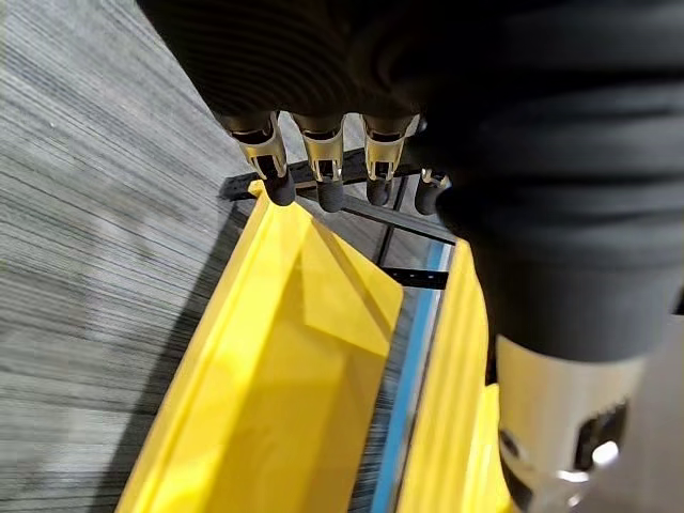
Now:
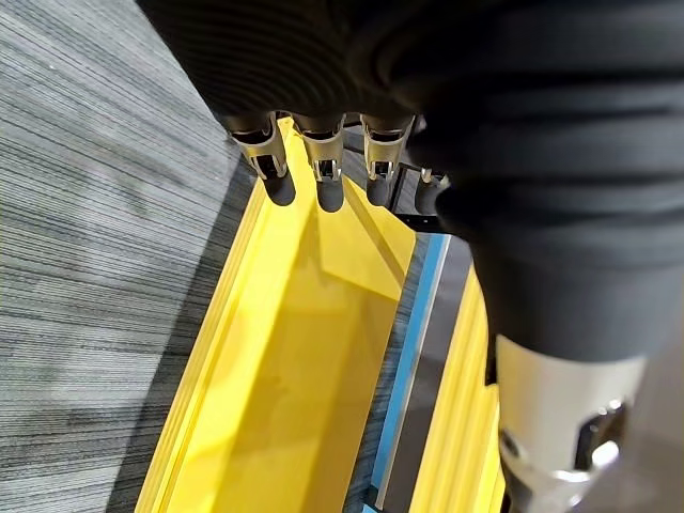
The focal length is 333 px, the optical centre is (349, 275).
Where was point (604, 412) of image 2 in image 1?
on the gripper
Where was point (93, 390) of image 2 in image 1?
[51, 451]
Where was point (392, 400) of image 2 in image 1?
[383, 469]
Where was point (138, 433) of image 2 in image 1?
[96, 502]
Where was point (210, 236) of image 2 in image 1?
[193, 287]
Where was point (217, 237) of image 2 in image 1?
[201, 289]
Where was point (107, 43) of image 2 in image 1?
[110, 106]
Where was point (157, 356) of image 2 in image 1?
[127, 414]
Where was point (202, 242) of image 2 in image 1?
[185, 293]
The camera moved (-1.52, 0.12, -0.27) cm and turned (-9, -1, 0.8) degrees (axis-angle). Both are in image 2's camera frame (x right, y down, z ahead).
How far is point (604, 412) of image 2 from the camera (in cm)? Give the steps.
In image 1: it moves with the camera, so can't triangulate
Depth ≈ 6.0 cm
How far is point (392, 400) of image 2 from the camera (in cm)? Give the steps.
In image 1: (383, 469)
Lens distortion: small
Corrected for the turn = (383, 469) rotated by (9, 1, -0.8) degrees = (388, 404)
Parallax in x = 388 - 392 = -4 px, too small to triangulate
Depth ≈ 105.4 cm
